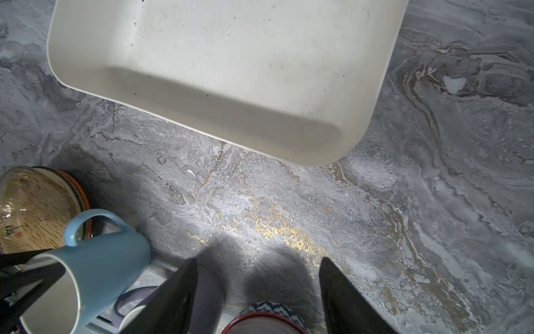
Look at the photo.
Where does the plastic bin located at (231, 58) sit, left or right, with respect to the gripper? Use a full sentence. Relative to my fingers, the plastic bin located at (231, 58) is on my left.
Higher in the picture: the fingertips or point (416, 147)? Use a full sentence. In the picture, point (416, 147) appears higher than the fingertips.
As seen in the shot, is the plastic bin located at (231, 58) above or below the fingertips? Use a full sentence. The plastic bin located at (231, 58) appears above the fingertips in the shot.
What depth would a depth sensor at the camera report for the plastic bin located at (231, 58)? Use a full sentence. The range from the camera to the plastic bin located at (231, 58) is 25.4 centimeters.
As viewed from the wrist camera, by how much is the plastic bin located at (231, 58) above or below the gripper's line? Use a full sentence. On the wrist cam picture, the plastic bin located at (231, 58) is away from where the fingers aim, vertically, by 9.2 centimeters up.
